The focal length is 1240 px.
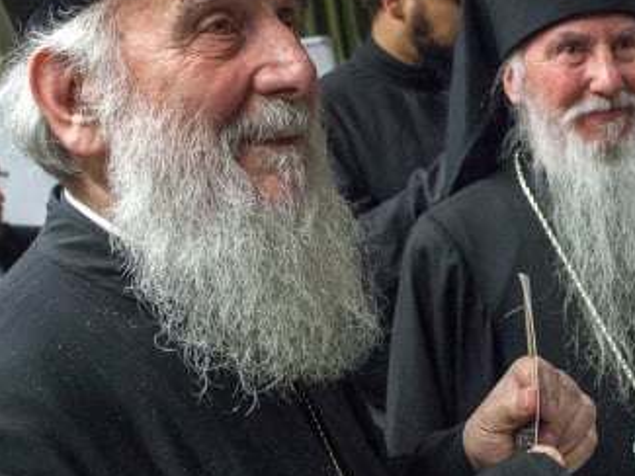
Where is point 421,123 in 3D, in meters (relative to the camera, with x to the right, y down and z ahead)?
(0.26, -0.29, 3.10)

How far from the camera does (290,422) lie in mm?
1242

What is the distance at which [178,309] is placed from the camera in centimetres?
123

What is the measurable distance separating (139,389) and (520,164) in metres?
1.25

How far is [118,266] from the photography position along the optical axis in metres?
1.23

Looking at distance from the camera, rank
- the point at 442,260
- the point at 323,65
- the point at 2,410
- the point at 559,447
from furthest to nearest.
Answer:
the point at 323,65 > the point at 442,260 > the point at 559,447 > the point at 2,410

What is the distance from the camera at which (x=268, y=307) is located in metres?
1.29

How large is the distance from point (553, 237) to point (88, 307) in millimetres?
1139

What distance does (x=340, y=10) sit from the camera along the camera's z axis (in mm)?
6209

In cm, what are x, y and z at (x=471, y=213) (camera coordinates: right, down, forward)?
(27, -4, 215)

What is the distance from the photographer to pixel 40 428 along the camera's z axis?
104 cm

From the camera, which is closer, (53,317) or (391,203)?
(53,317)

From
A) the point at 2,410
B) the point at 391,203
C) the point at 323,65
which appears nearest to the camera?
the point at 2,410

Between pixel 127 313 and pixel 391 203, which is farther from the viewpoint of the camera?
pixel 391 203

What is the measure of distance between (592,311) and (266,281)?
0.92 metres

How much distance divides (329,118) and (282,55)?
1.88 meters

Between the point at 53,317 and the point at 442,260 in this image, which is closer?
the point at 53,317

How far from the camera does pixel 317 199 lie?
4.46 feet

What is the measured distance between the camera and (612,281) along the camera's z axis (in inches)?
83.0

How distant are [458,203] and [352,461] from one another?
3.11 feet

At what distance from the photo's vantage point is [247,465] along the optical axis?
117cm

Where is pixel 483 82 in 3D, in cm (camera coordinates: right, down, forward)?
(31, -29, 232)

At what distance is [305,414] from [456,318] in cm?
78
